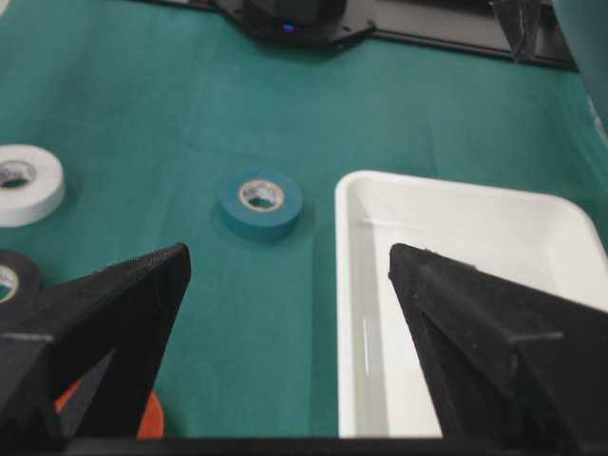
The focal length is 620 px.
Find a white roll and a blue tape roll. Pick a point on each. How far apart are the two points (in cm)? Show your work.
White roll: pixel (32, 187), depth ≈ 47.6 cm
Blue tape roll: pixel (260, 199), depth ≈ 52.4 cm
Offset across the image ≈ 17.3 cm
Depth offset = 52.4 - 47.6 = 4.8 cm
Straight-line distance = √(offset across the image² + depth offset²) = √(17.3² + 4.8²) = 18.0 cm
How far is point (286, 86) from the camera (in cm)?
65.0
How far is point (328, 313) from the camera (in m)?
0.46
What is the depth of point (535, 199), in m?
0.53
